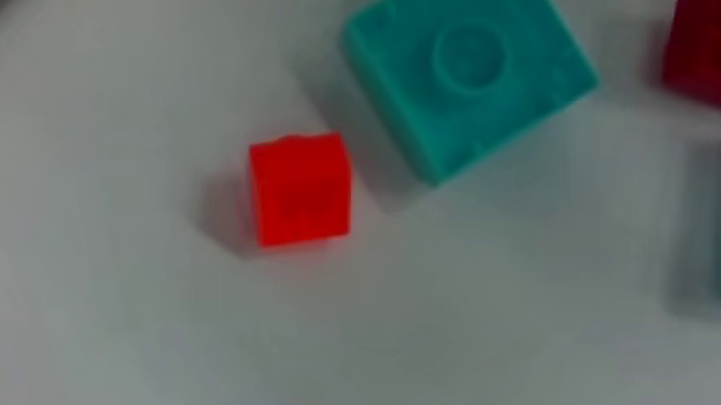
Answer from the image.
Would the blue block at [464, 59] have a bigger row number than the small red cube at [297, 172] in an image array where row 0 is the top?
no
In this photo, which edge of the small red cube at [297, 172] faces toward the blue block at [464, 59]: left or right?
right
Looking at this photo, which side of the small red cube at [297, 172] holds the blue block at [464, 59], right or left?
right
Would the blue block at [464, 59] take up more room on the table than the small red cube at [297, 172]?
yes
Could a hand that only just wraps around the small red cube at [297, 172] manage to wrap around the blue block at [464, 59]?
no
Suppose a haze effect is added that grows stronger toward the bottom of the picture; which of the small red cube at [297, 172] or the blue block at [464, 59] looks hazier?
the small red cube
